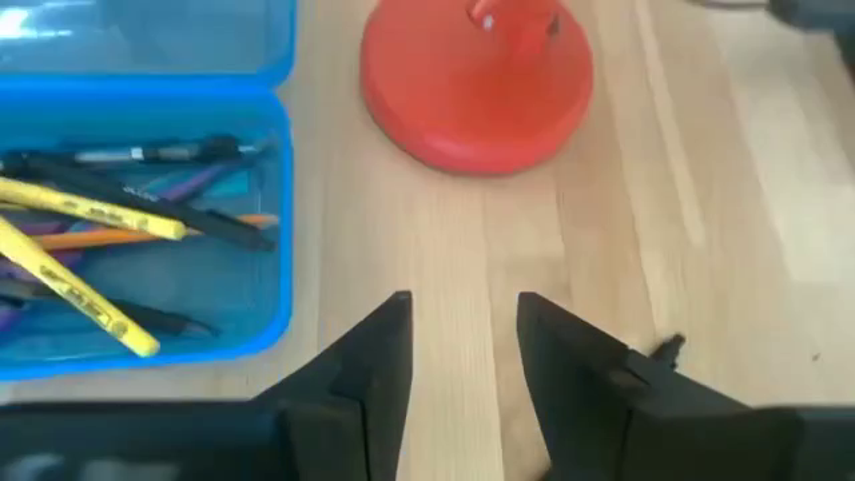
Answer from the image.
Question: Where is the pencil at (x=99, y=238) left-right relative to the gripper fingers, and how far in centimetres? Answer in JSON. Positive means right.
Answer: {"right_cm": -17.0}

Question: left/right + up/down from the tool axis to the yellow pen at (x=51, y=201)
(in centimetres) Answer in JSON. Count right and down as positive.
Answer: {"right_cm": -19.2, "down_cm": -0.1}

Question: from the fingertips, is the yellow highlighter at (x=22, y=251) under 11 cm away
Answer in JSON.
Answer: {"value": false}

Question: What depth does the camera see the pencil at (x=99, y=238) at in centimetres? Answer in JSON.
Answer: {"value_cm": 21.0}

